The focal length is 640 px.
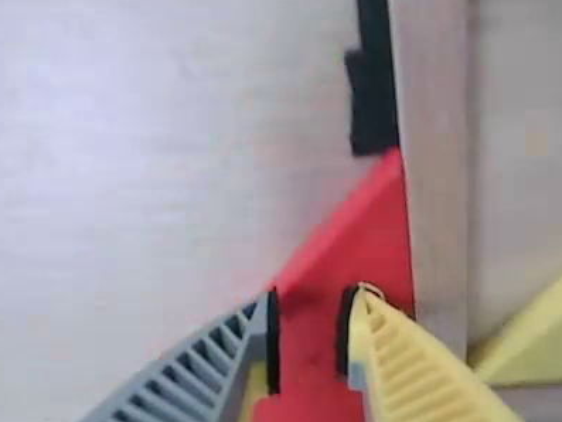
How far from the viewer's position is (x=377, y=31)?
11.0 centimetres

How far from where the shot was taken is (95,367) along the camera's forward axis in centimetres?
15.7

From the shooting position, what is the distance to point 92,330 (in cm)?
15.1

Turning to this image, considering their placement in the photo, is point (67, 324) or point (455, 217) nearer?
point (455, 217)

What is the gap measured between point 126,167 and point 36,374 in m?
0.07

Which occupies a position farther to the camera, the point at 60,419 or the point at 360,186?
the point at 60,419

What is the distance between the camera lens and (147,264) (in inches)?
5.50

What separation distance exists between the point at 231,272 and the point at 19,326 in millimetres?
53

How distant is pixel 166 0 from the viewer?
0.363 ft

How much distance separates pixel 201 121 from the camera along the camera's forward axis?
12.2 centimetres

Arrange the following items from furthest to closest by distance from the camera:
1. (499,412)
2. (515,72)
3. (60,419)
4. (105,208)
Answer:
1. (60,419)
2. (105,208)
3. (515,72)
4. (499,412)

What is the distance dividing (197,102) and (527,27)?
5.9 centimetres

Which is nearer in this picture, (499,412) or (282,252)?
(499,412)

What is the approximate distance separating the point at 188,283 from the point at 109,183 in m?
0.03

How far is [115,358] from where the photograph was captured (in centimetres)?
15.5

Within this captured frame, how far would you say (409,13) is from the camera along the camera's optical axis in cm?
10.6

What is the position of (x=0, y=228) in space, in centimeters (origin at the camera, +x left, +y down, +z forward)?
(5.9, 0.4, 13.8)

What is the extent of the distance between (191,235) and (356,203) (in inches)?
1.39

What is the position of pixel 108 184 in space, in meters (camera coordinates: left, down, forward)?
(0.035, -0.005, 0.131)

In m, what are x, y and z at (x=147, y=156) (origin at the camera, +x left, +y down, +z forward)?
(0.026, -0.011, 0.126)

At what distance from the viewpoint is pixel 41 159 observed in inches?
5.08

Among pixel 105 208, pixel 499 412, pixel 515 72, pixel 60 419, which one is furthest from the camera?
pixel 60 419

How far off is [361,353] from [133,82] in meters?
0.06
